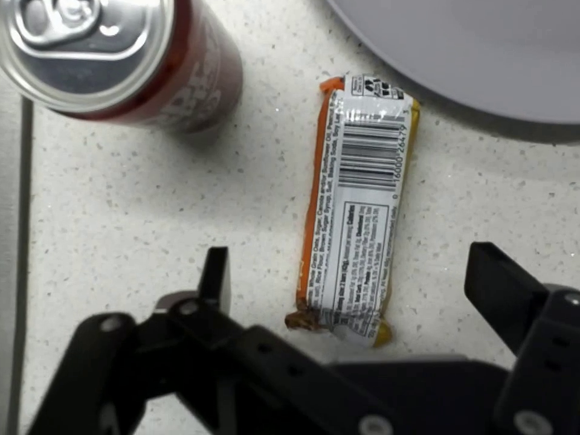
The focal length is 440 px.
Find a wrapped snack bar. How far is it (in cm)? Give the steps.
Position in the image: (358, 211)
Edge pixels: (337, 335), (375, 76)
Size in pixels = √((375 − 337)² + (335 − 76)²) = 262 px
Real size ≈ 11.8 cm
Distance = focal length × real size / size in pixels = 440 × 11.8 / 262 = 19.8 cm
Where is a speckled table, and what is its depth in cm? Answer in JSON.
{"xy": [146, 211], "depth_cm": 22.8}
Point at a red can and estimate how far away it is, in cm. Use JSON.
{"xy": [110, 64], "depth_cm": 11.6}
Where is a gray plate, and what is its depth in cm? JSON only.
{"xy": [509, 54], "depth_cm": 19.6}
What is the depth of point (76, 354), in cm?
9.6
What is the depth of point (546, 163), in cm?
20.5
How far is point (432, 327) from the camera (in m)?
0.220
